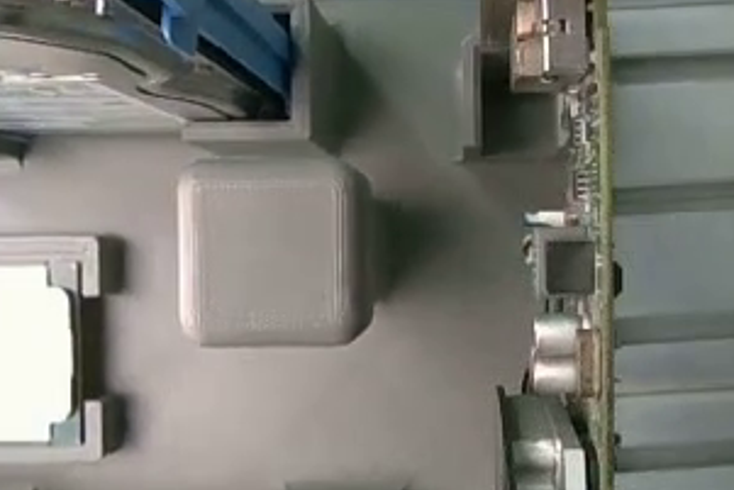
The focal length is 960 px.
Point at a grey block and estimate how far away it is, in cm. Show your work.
Pixel: (274, 227)
Edge pixels: (179, 248), (374, 248)
Apparent size = 374 - 179 = 195 px
Actual size ≈ 3.0 cm
Distance from the camera = focal length · actual size / apparent size = 960 · 3.0 / 195 = 14.8 cm
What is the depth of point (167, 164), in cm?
28.4
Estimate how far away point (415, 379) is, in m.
0.288
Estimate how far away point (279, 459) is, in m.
0.287
